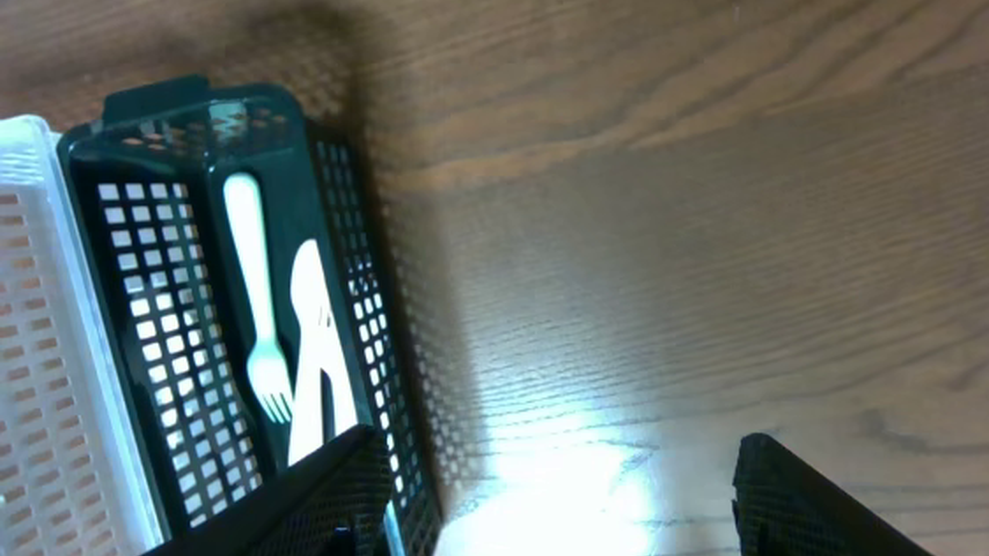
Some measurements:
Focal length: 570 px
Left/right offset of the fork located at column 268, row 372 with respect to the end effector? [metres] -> Left by 0.180 m.
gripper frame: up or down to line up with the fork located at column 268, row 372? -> Down.
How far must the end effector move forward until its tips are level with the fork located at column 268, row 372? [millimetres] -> 219 mm.
